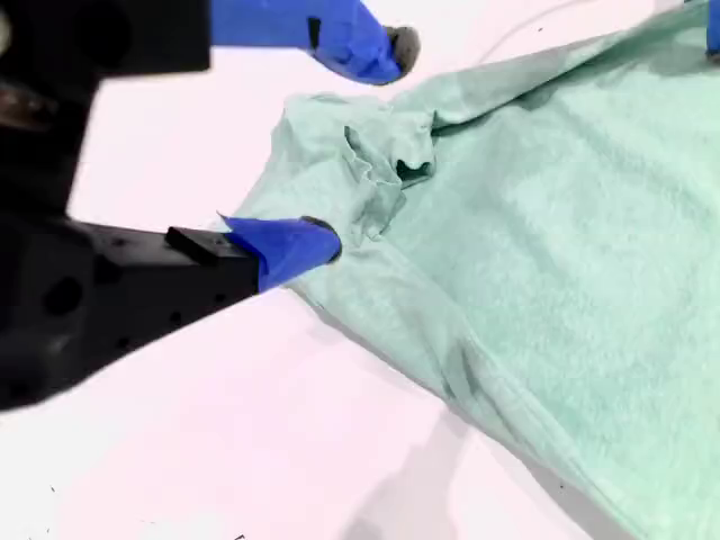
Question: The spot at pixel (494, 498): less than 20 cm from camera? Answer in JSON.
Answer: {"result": true}

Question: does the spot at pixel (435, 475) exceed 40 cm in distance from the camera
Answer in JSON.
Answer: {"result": false}

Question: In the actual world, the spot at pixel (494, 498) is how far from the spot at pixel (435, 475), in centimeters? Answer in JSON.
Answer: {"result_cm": 2}

